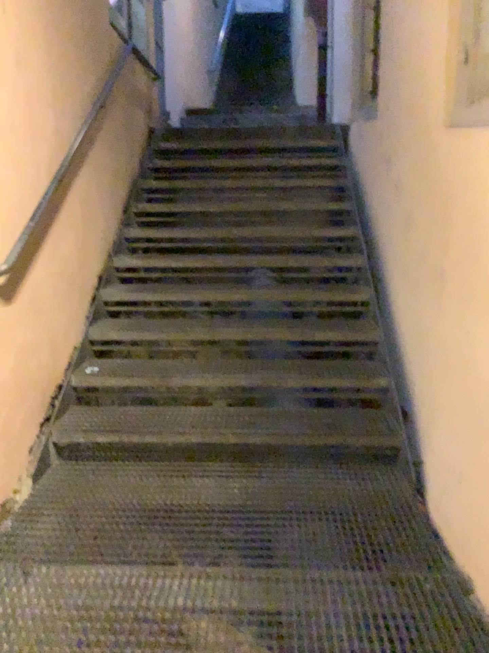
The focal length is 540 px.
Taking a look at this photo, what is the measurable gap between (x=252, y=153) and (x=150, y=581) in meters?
3.71

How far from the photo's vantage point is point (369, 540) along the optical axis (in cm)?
193

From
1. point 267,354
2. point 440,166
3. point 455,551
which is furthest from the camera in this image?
point 267,354

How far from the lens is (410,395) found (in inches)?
105

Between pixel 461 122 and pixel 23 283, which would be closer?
pixel 461 122

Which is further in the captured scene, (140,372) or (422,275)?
(140,372)

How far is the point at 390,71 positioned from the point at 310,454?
7.79 feet

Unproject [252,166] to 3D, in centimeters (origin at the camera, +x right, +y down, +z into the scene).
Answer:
(7, -126, 443)

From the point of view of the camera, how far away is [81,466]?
97.5 inches

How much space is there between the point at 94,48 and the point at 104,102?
1.03ft

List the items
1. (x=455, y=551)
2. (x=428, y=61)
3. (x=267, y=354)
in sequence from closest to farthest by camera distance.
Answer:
(x=455, y=551), (x=428, y=61), (x=267, y=354)

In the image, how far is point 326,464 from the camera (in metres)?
2.45

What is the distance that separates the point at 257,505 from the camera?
2.15m

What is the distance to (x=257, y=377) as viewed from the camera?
8.96 ft

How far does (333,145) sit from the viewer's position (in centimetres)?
477

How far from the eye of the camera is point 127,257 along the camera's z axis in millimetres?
3525

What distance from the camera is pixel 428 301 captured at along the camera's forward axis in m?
2.50

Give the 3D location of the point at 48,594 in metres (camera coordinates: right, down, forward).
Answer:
(-0.61, 0.85, 1.67)

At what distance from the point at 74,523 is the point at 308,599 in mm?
932

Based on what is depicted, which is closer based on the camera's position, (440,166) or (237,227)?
(440,166)

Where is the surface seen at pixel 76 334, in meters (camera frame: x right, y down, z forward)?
(-0.91, 0.08, 2.93)

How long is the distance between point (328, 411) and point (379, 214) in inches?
58.1

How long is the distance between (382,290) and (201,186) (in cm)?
167
